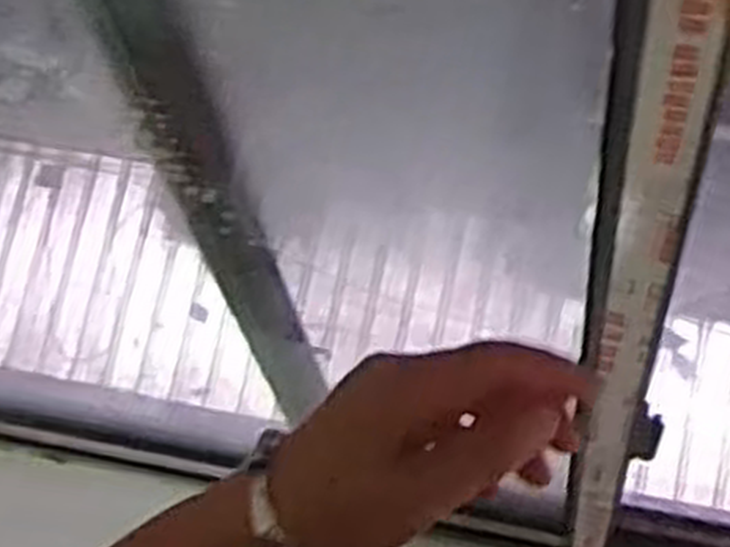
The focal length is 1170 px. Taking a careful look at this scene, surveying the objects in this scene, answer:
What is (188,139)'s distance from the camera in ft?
2.309

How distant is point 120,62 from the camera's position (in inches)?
26.00

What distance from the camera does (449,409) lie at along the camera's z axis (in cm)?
42.0

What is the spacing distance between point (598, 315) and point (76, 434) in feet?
2.767

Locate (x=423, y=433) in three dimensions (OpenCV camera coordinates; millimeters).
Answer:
(21, 57, 418)

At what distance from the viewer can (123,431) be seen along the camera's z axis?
140.8 centimetres

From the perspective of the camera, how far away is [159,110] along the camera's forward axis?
2.230ft

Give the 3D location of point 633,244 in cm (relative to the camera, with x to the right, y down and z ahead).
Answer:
(15.1, -1.6, 65.2)

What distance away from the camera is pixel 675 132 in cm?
53.5

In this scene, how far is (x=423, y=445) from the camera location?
41.8cm

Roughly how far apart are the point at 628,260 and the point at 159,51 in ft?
0.947

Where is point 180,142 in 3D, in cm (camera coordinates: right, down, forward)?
(-11.0, -7.9, 70.6)

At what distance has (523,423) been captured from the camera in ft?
1.407

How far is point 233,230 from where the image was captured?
790mm

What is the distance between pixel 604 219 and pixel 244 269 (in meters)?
0.294

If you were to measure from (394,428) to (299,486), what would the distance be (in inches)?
1.52

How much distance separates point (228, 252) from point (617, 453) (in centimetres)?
39.9
